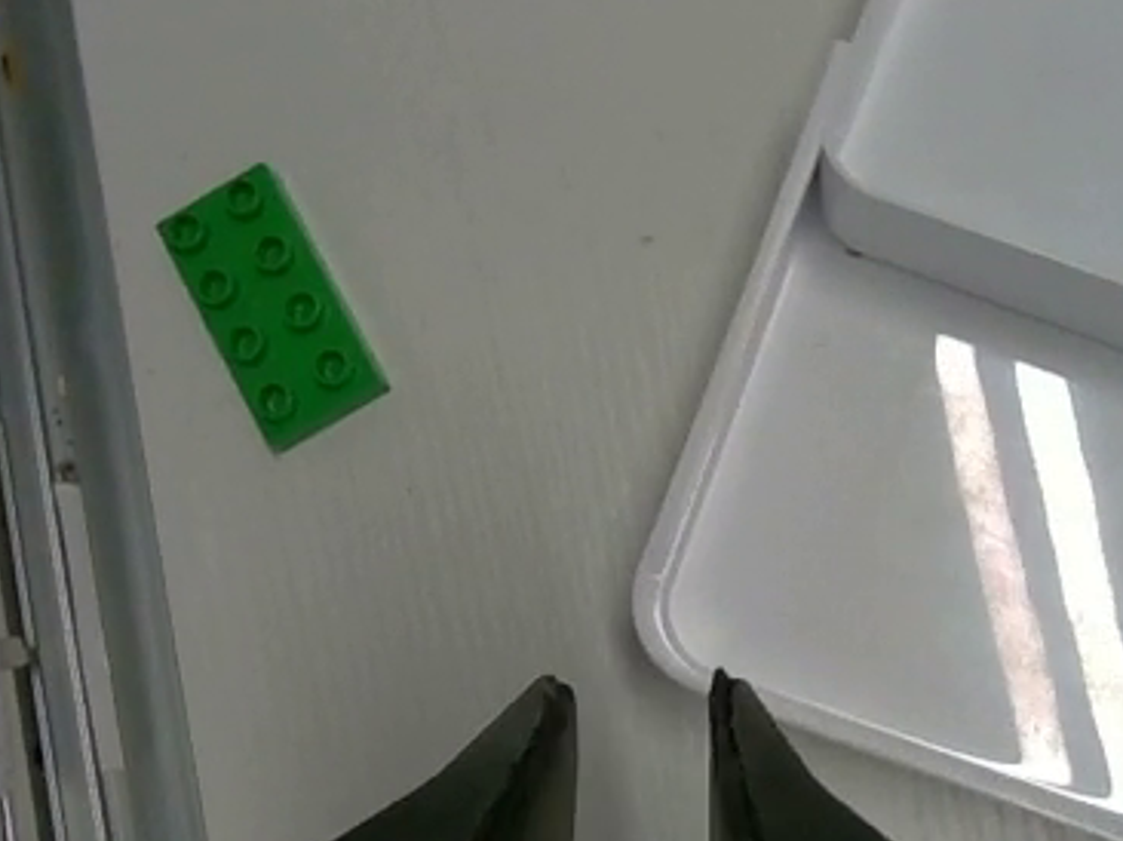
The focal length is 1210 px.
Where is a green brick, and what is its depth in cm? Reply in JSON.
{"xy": [265, 293], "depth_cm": 28.9}
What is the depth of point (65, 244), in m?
0.306
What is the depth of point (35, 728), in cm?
29.7
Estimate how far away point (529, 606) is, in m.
0.287
